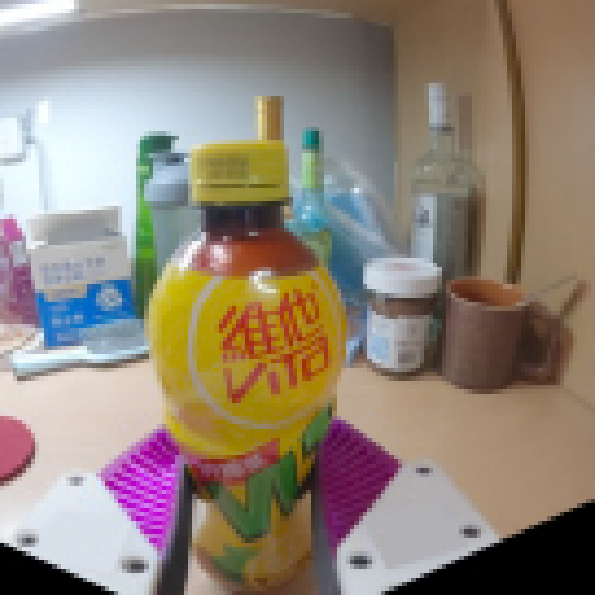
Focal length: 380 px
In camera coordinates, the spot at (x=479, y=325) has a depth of 33 centimeters.
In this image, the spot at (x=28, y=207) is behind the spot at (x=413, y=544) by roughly 49 centimeters.
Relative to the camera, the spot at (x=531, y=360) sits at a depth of 38 centimeters.
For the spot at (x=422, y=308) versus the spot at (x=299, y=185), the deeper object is the spot at (x=299, y=185).
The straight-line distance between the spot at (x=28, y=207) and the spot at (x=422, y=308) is 66 centimeters.
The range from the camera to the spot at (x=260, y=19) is 56 centimeters.
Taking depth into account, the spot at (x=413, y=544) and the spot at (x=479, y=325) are 30 centimeters apart.
